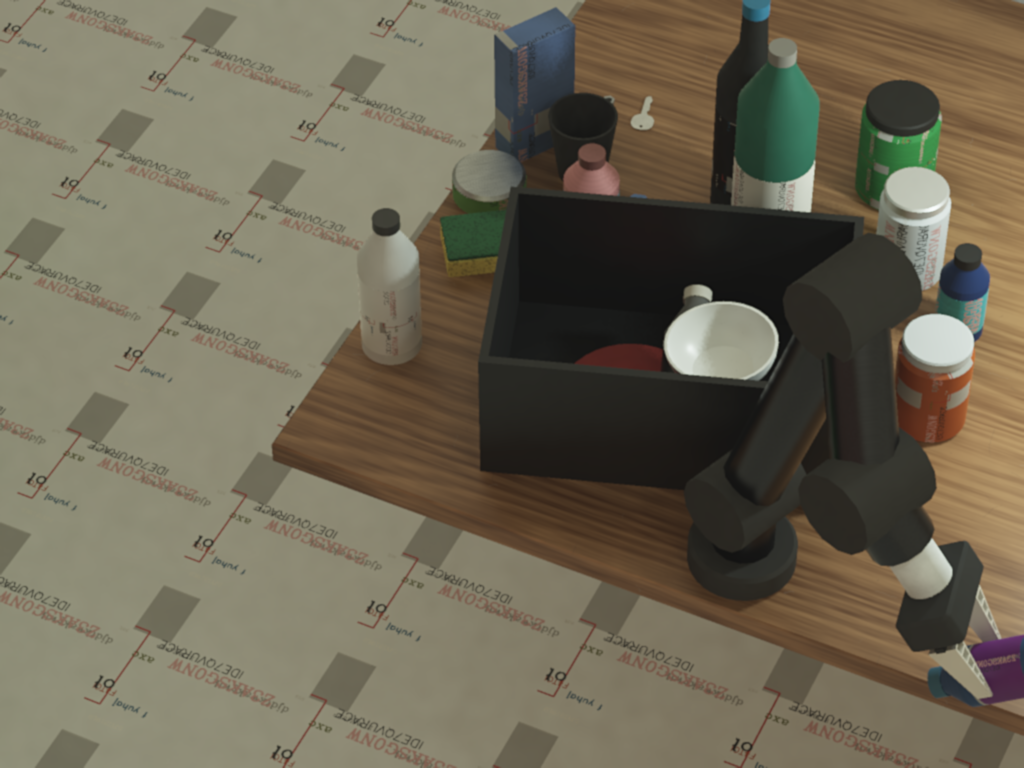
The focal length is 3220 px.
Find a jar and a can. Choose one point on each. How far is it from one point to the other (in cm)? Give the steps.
Jar: pixel (917, 219), depth ≈ 350.0 cm
Can: pixel (486, 180), depth ≈ 366.3 cm
Gap in the image plane ≈ 47.3 cm
Depth gap = 366.3 − 350.0 = 16.3 cm
Total distance = √(gap in the image plane² + depth gap²) = √(47.3² + 16.3²) = 50.0 cm
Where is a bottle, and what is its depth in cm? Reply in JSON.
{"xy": [994, 670], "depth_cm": 304.0}
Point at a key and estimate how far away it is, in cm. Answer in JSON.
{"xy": [643, 118], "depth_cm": 377.8}
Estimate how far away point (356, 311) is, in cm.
457.8
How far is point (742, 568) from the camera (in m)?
3.276
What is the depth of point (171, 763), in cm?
404.7
